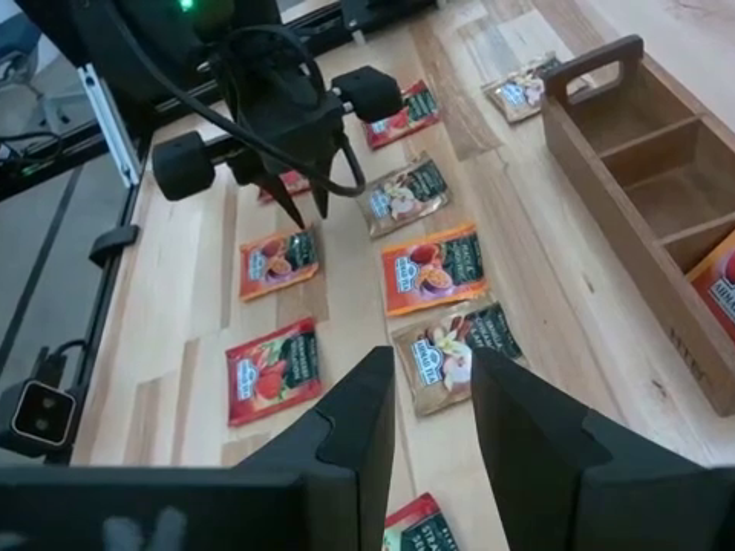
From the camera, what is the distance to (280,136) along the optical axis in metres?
0.302

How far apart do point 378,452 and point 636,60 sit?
366 millimetres

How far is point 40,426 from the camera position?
0.389m

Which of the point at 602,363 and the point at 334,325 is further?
the point at 334,325

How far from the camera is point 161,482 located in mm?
36

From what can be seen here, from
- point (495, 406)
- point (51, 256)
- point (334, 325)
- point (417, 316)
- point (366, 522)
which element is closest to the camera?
point (366, 522)

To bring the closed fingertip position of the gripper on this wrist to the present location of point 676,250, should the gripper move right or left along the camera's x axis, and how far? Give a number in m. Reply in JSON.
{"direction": "right", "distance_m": 0.153}

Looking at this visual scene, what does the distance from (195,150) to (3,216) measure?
3.115 meters

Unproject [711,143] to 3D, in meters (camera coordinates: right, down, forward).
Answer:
(0.208, -0.080, 0.291)

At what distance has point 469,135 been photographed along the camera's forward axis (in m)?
0.441

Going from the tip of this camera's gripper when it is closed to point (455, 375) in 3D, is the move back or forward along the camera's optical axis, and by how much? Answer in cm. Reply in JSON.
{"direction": "forward", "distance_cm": 20.2}

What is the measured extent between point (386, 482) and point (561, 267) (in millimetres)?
278

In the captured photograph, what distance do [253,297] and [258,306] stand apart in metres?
0.012

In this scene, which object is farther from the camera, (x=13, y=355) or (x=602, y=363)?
(x=13, y=355)

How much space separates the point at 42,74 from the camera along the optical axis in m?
3.076

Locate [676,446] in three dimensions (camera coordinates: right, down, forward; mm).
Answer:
(158, 87, 246)

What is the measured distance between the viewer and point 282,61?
32.6 centimetres

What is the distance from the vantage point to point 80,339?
48.2 cm

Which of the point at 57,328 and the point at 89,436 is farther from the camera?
the point at 57,328

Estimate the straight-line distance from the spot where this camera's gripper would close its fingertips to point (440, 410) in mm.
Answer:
208

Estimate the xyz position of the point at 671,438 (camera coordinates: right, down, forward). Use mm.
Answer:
(157, 84, 248)

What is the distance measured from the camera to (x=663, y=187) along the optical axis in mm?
324

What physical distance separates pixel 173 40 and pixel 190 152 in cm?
10.1

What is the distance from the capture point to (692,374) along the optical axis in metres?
0.259

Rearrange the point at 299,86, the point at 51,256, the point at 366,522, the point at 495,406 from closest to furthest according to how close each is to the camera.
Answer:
the point at 366,522, the point at 495,406, the point at 299,86, the point at 51,256

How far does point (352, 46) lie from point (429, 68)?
5.36 inches

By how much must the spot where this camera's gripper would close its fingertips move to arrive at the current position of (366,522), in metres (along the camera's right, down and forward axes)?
(-0.015, 0.014, -0.043)
